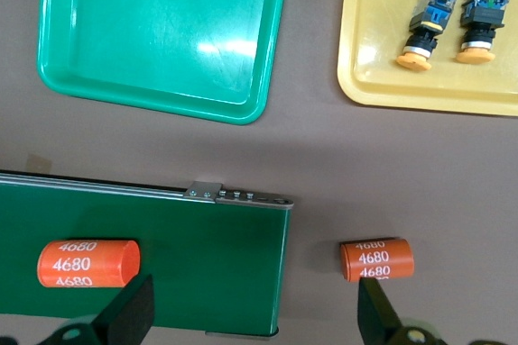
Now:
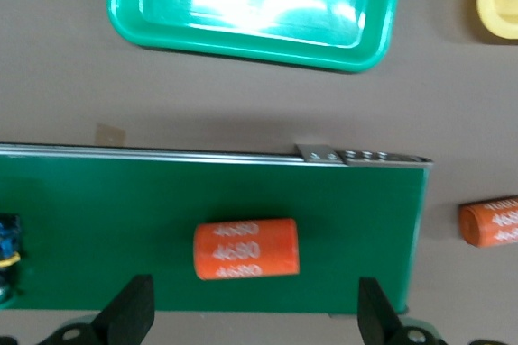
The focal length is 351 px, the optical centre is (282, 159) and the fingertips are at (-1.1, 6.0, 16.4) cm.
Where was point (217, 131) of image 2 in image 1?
[129, 166]
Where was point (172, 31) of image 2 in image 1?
[93, 85]
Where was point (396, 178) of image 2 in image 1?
[259, 216]
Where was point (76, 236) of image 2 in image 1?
out of view
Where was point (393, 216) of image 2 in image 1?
[259, 249]
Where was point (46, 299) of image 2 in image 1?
out of view
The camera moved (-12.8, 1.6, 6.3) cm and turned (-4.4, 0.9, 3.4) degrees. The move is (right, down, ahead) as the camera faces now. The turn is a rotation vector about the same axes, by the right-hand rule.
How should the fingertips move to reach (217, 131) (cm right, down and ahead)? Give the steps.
Match in image 1: (129, 166)
Lens distortion: small
With the camera's turn undone = (129, 166) rotated by (4.4, -0.9, -3.4) degrees = (122, 148)
Shift in x = 122 - 217 = -95 px
Pixels from centre = 122 - 282 = -160 px
Depth = (focal length * move right - pixels from centre * move ahead) / shift = (351 * (-12.8) - (-160) * 6.3) / (-95) = (-4492.8 - (-1008)) / (-95) = -3484.8 / (-95) = 36.7 cm
Right of the camera = (x - centre x) * depth / focal length = (217 - 282) * 36.7 / 351 = -6.8 cm
Down from the camera = (y - centre y) * depth / focal length = (131 - 159) * 36.7 / 351 = -2.9 cm
From the fingertips = (right, down, depth) - fingertips = (-6.8, -2.9, 36.7) - (-1.1, 6.0, 16.4) = (-5.7, -8.9, 20.3) cm
Is that point where the fingertips would close? no
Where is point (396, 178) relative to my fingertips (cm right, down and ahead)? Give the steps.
Match in image 1: (259, 216)
Lens distortion: small
With the camera's turn undone = (259, 216) rotated by (4.4, -0.9, -3.4) degrees = (256, 190)
Shift in x = 256 - 396 = -140 px
Pixels from centre = 256 - 282 = -26 px
Depth = (focal length * move right - pixels from centre * move ahead) / shift = (351 * (-12.8) - (-26) * 6.3) / (-140) = (-4492.8 - (-163.8)) / (-140) = -4329 / (-140) = 30.9 cm
Right of the camera = (x - centre x) * depth / focal length = (396 - 282) * 30.9 / 351 = 10.0 cm
Down from the camera = (y - centre y) * depth / focal length = (178 - 159) * 30.9 / 351 = 1.7 cm
From the fingertips = (right, down, depth) - fingertips = (10.0, 1.7, 30.9) - (-1.1, 6.0, 16.4) = (11.1, -4.3, 14.5) cm
Is that point where the fingertips would close? no
